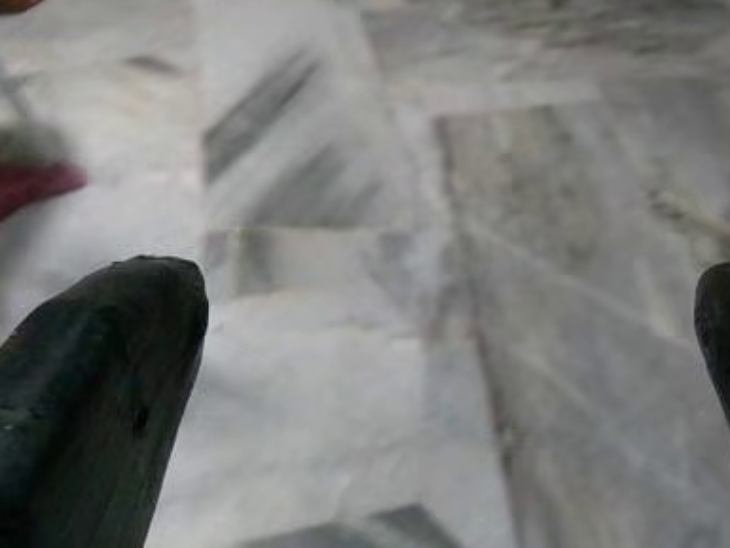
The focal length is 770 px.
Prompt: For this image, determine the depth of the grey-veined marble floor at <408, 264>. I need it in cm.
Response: Depth: 104.6 cm.

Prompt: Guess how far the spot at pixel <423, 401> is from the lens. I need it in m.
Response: 0.919 m from the camera.

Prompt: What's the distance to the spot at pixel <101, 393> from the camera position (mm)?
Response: Approximately 69 mm.

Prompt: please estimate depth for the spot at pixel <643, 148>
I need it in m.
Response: Close to 1.202 m.

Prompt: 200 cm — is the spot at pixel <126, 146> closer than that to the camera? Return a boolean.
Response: true

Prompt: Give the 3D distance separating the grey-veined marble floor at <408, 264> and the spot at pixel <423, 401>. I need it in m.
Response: It's about 0.208 m.

